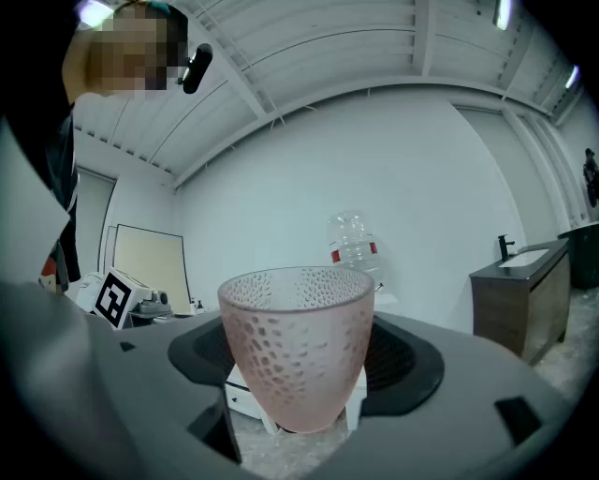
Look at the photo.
What's the distance from my viewpoint to the pink dimpled cup (meters)?
Answer: Around 0.047 m.
